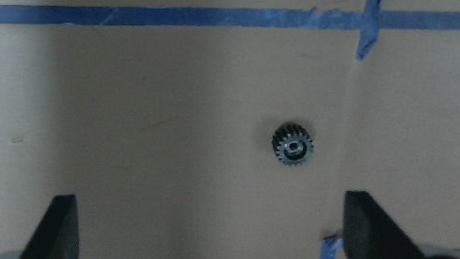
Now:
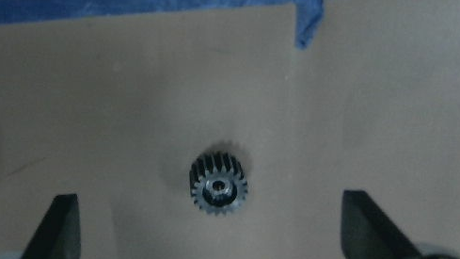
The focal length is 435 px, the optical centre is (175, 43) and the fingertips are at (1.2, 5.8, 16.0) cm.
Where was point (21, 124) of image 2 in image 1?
[165, 92]
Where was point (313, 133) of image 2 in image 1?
[359, 117]
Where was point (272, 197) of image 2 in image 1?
[326, 159]
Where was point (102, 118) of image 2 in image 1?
[220, 93]
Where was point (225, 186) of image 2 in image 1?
[297, 146]
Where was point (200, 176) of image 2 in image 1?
[284, 137]
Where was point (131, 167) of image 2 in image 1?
[233, 128]
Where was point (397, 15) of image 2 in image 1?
[424, 44]
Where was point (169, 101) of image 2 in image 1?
[267, 86]
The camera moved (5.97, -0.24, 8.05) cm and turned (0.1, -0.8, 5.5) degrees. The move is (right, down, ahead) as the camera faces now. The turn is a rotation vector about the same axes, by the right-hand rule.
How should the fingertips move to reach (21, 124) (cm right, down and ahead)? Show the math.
Match in image 1: (165, 92)
Lens distortion: small
With the camera's turn undone = (165, 92) rotated by (-0.1, 0.8, -5.5) degrees = (176, 93)
Parallax in x = 176 - 21 = 155 px
Pixels from centre = 176 - 175 = 1 px
Depth = (focal length * move right - pixels from centre * move ahead) / parallax = (435 * 5.97 - 1 * 8.05) / 155 = (2596.95 - 8.05) / 155 = 2588.9 / 155 = 16.7 cm
Right of the camera = (x - centre x) * depth / focal length = (21 - 175) * 16.7 / 435 = -5.9 cm
Down from the camera = (y - centre y) * depth / focal length = (124 - 43) * 16.7 / 435 = 3.1 cm
Offset = (right, down, depth) - fingertips = (-5.9, 3.1, 16.7) - (1.2, 5.8, 16.0) = (-7.1, -2.7, 0.7) cm
Would closing now pinch that exact spot? no
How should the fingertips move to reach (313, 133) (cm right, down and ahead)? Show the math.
Match in image 1: (359, 117)
Lens distortion: small
With the camera's turn undone = (359, 117) rotated by (-0.1, 0.8, -5.5) degrees = (373, 100)
Parallax in x = 373 - 313 = 60 px
Pixels from centre = 373 - 175 = 198 px
Depth = (focal length * move right - pixels from centre * move ahead) / parallax = (435 * 5.97 - 198 * 8.05) / 60 = (2596.95 - 1593.9) / 60 = 1003.05 / 60 = 16.7 cm
Right of the camera = (x - centre x) * depth / focal length = (313 - 175) * 16.7 / 435 = 5.3 cm
Down from the camera = (y - centre y) * depth / focal length = (133 - 43) * 16.7 / 435 = 3.5 cm
Offset = (right, down, depth) - fingertips = (5.3, 3.5, 16.7) - (1.2, 5.8, 16.0) = (4.1, -2.3, 0.7) cm
Would closing now pinch that exact spot? no
